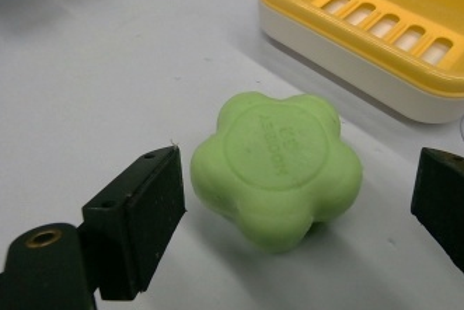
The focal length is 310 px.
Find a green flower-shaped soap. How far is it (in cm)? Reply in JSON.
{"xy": [276, 169], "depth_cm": 10.5}
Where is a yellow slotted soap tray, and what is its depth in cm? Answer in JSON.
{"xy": [403, 32], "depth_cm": 18.3}
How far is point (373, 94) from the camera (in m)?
0.156
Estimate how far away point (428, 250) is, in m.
0.125
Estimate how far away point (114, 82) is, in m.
0.176
